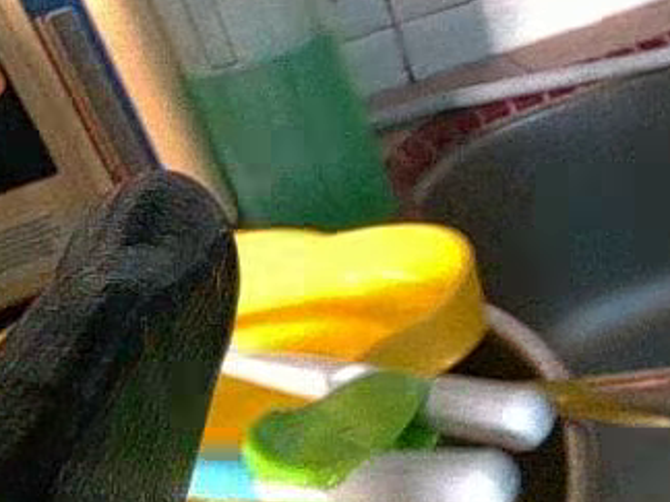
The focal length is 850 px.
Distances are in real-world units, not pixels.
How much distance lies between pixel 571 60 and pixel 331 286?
28.4cm

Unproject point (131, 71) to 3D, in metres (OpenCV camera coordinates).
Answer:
(-0.070, -0.063, 0.299)

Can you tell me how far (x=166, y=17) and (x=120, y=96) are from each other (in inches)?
1.27

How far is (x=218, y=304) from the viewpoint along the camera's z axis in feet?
0.307

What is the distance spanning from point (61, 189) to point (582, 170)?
0.258 meters

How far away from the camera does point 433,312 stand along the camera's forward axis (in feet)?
0.556

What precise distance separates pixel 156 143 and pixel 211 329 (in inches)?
9.03

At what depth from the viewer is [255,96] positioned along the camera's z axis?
0.302 metres

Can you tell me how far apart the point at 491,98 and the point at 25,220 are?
0.229 m

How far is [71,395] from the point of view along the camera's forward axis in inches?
2.66

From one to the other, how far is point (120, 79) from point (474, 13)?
9.96 inches

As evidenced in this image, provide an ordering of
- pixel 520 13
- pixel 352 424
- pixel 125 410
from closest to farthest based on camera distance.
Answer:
pixel 125 410, pixel 352 424, pixel 520 13

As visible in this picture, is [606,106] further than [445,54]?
No

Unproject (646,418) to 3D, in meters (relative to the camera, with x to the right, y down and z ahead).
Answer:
(0.059, 0.032, 0.153)

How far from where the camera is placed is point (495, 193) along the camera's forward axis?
419 mm

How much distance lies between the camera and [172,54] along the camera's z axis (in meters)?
0.301

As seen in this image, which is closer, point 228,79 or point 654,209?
point 228,79

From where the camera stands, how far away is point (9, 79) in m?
0.294

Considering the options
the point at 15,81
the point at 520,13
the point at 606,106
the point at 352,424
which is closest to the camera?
the point at 352,424

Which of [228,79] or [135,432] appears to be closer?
[135,432]

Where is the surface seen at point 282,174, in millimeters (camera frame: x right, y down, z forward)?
(-19, -29, 316)

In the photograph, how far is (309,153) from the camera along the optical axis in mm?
314

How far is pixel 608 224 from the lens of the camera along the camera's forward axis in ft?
1.453
